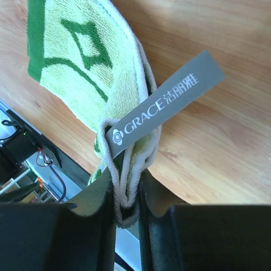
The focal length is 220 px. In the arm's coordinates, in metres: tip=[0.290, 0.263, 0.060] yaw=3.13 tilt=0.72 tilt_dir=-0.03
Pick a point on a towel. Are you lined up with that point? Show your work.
Towel: at (81, 62)
Going straight down, the gripper lands at: (166, 127)
Gap right in the image ~ -0.073 m
Gap up in the image ~ 0.035 m
Image right, in the arm's axes = (cos(yaw), sin(yaw)) = (cos(3.13), sin(3.13)) = (-1.000, 0.012)
Image up, in the arm's axes = (-sin(yaw), cos(yaw)) = (-0.012, -1.000)
Move = gap right * image right + gap up * image up = -0.073 * (-1.000, 0.012) + 0.035 * (-0.012, -1.000) = (0.073, -0.036) m
Goal = tip + move = (0.290, 0.263) + (0.073, -0.036) = (0.363, 0.227) m
Length of the move = sqrt(0.073**2 + (-0.036)**2) = 0.081 m
Lined up (within 0.02 m)? 0.081 >= 0.02, so no
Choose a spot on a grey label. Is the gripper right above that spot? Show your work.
Grey label: at (162, 104)
Going straight down, the gripper lands at: (166, 127)
Gap right in the image ~ 0.019 m
Gap up in the image ~ 0.063 m
Image right, in the arm's axes = (cos(yaw), sin(yaw)) = (cos(3.13), sin(3.13)) = (-1.000, 0.012)
Image up, in the arm's axes = (-sin(yaw), cos(yaw)) = (-0.012, -1.000)
Move = gap right * image right + gap up * image up = 0.019 * (-1.000, 0.012) + 0.063 * (-0.012, -1.000) = (-0.020, -0.063) m
Goal = tip + move = (0.290, 0.263) + (-0.020, -0.063) = (0.270, 0.200) m
Length of the move = sqrt((-0.020)**2 + (-0.063)**2) = 0.066 m
Lined up (within 0.02 m)? 0.066 >= 0.02, so no
